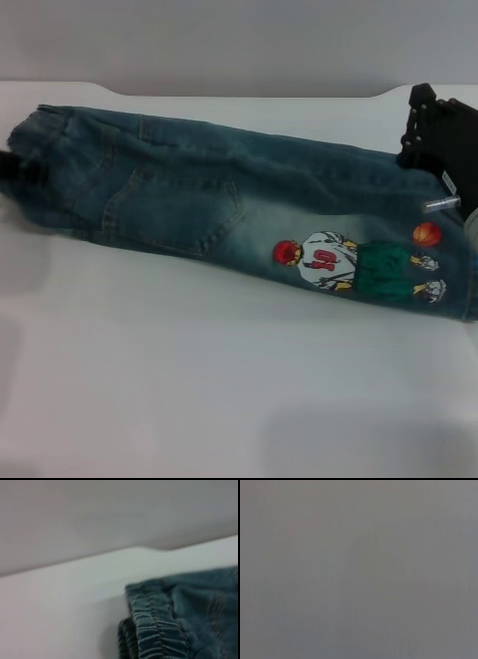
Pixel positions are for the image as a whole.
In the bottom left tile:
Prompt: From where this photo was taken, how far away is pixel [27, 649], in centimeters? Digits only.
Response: 25.4

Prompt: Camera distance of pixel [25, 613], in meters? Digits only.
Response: 0.284

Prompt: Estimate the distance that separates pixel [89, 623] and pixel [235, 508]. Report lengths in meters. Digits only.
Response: 0.257

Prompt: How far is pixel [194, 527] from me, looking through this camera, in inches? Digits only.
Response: 13.2

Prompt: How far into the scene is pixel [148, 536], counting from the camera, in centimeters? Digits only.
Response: 32.9

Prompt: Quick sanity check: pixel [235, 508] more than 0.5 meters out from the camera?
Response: nope

